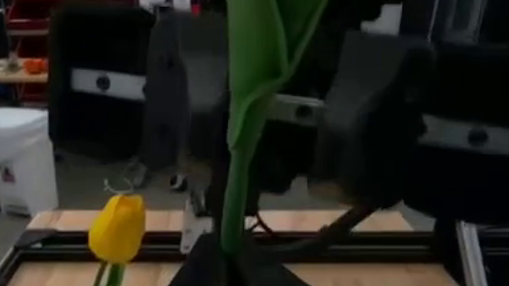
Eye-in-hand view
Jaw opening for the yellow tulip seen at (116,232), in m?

The width of the yellow tulip seen at (116,232) is 0.033 metres.

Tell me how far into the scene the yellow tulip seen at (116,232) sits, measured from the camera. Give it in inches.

The depth of the yellow tulip seen at (116,232) is 10.1 inches.

